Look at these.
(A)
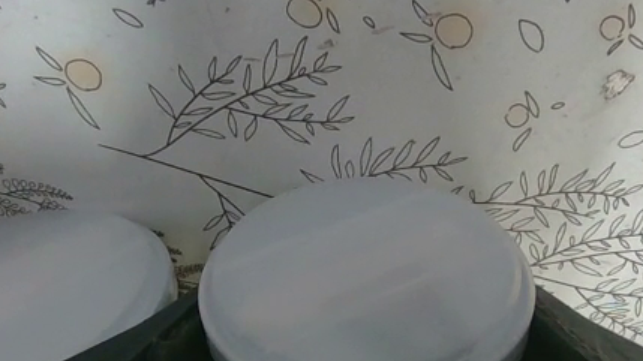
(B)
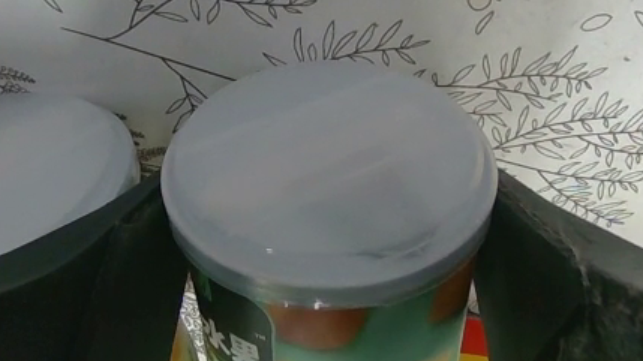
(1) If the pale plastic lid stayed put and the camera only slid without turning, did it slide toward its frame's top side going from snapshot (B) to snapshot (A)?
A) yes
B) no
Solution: A
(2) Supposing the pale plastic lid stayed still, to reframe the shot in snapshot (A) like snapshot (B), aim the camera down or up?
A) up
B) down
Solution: B
